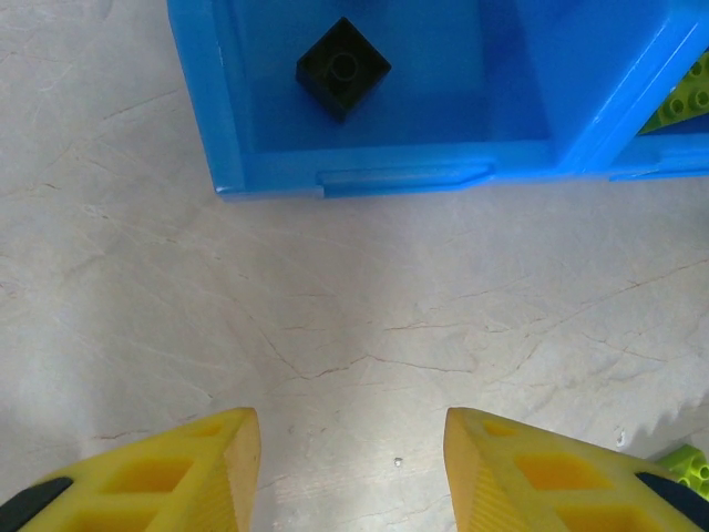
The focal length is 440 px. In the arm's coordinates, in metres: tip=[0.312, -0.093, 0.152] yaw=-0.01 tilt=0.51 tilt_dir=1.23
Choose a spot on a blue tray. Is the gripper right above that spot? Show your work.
Blue tray: pixel (501, 89)
Going straight down, the gripper lands at: (303, 342)
Gap right in the picture: about 0.103 m
Gap up in the picture: about 0.131 m
Picture right, in the arm's axes = (cos(yaw), sin(yaw)) = (cos(-0.01), sin(-0.01)) = (1.000, -0.010)
Picture up, in the arm's axes = (-sin(yaw), cos(yaw)) = (0.010, 1.000)
Move = gap right * picture right + gap up * picture up = 0.103 * (1.000, -0.010) + 0.131 * (0.010, 1.000) = (0.104, 0.130) m
Target = tip + move = (0.312, -0.093) + (0.104, 0.130) = (0.416, 0.037) m
Distance to move = sqrt(0.104^2 + 0.130^2) = 0.166 m
Lined up (within 0.02 m)? 0.166 >= 0.02, so no
